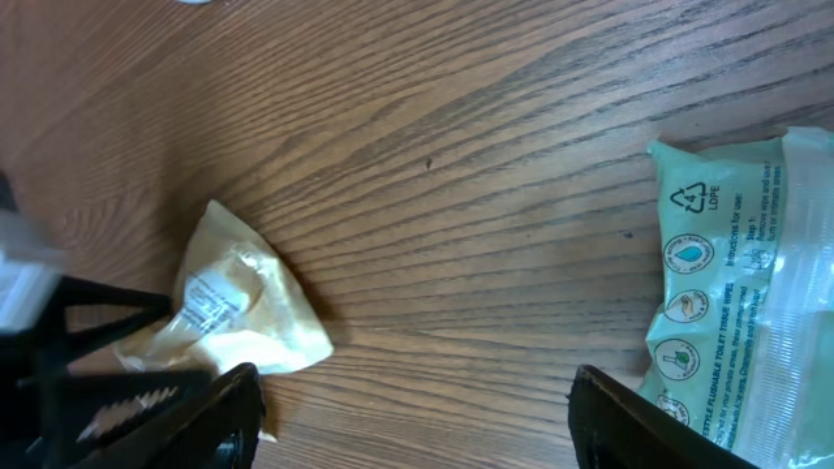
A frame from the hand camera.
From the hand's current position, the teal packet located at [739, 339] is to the right.
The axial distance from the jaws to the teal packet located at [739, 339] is 1.1 in.
